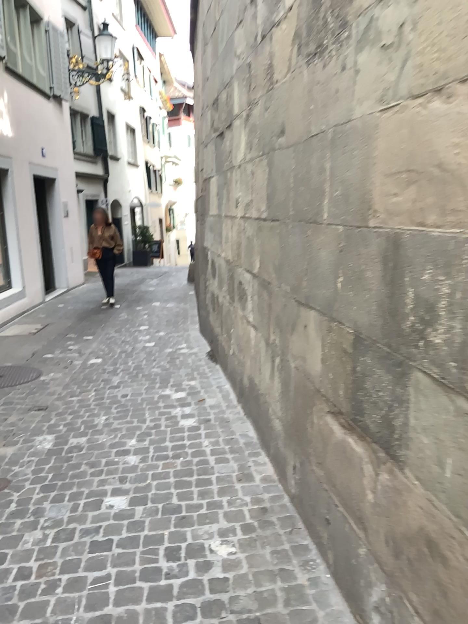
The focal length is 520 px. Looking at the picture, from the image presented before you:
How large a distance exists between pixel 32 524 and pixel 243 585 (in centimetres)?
112

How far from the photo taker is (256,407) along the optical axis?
3.39 metres

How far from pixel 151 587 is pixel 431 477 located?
128cm

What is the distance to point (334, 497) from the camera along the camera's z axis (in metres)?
2.06

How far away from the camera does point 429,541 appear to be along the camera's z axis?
1405 mm

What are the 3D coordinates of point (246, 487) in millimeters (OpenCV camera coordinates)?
(69, 951, 2719)

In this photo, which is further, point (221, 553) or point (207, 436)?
point (207, 436)

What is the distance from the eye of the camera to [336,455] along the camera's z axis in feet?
6.63

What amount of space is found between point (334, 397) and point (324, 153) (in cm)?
96

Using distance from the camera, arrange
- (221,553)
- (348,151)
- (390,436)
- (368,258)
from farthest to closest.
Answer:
(221,553) → (348,151) → (368,258) → (390,436)

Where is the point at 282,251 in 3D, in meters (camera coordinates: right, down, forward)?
(0.25, -0.28, 2.66)

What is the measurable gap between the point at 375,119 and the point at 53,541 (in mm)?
2202

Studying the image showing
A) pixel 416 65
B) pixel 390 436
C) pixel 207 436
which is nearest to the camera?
pixel 416 65

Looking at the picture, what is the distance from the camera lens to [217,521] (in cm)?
245

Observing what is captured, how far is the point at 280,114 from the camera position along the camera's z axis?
265 cm

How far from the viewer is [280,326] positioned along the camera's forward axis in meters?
2.76

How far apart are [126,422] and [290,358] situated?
153 centimetres

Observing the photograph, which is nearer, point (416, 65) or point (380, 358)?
point (416, 65)

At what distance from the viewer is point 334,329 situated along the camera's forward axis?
205cm

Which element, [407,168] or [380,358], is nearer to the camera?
[407,168]

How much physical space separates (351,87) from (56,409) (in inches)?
124

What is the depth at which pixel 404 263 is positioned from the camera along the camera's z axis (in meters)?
1.46

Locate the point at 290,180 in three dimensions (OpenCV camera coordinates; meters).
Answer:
(0.28, -0.60, 2.52)
